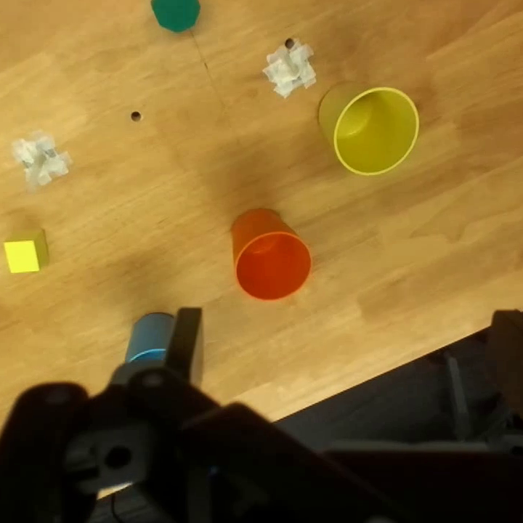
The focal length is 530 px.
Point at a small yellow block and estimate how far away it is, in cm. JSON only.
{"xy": [26, 245], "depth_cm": 52.1}
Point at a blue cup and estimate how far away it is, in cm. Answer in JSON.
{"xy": [152, 329], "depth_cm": 57.7}
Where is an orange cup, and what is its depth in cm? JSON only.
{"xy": [272, 251], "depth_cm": 59.1}
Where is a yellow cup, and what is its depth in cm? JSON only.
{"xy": [368, 117], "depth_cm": 53.8}
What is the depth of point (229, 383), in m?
0.689
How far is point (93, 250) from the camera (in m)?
0.567
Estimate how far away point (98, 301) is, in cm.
59.9
